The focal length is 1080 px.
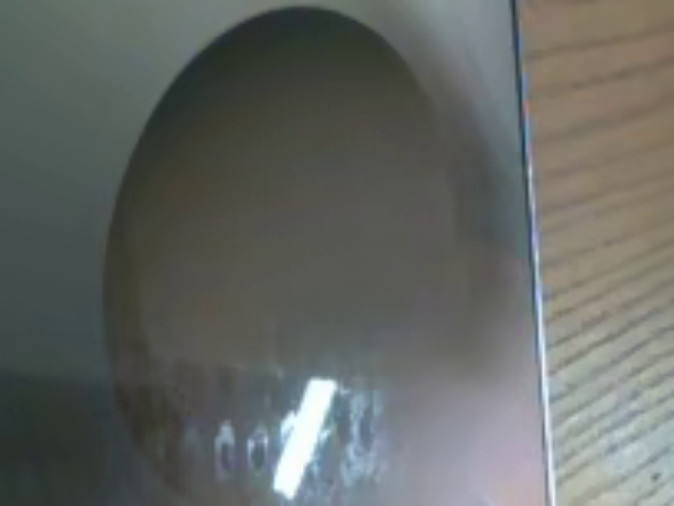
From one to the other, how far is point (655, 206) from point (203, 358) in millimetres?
85

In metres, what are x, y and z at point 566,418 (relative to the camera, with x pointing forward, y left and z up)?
(0.150, -0.033, -0.024)

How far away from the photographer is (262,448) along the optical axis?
10.4 cm

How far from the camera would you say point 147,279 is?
0.093m

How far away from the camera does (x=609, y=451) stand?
159mm

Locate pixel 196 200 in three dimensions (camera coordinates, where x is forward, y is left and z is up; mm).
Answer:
(95, 12, 5)

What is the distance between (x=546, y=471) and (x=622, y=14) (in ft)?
0.202

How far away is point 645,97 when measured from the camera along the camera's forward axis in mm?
150

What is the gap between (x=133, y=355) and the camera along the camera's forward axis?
0.094m

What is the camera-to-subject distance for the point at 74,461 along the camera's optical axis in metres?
0.091

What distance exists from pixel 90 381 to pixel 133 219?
0.046 feet

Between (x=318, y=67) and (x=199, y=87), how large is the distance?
0.044ft

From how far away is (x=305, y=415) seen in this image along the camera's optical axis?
0.353 ft

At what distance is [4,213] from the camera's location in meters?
0.084

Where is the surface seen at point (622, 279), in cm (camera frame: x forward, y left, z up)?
(15.4, -4.2, -0.4)

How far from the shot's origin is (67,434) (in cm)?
9.0
